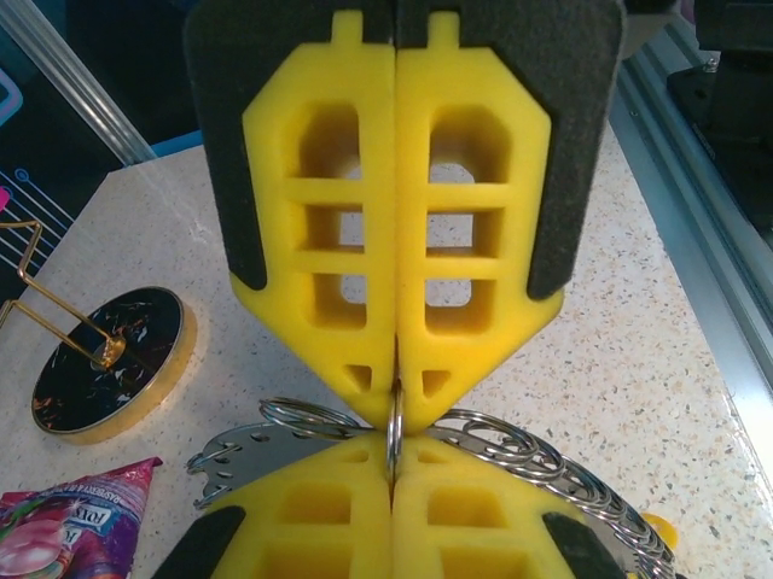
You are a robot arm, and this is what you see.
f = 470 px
[request] Determine the axial distance between the fingertips and the purple snack packet at (74, 530). Answer in inches. Reply in plain English.
[reply] 4.9 inches forward.
[request] In the gripper frame, how far must I translate up or down so I'm aligned with the purple snack packet at (74, 530) (inches)? Reply in plain English.
[reply] I'd say 8.0 inches down.
[request] How much lateral travel brings the tool tip in line with the purple snack packet at (74, 530) (inches)? Reply in plain English.
[reply] Roughly 8.1 inches to the left for the purple snack packet at (74, 530).
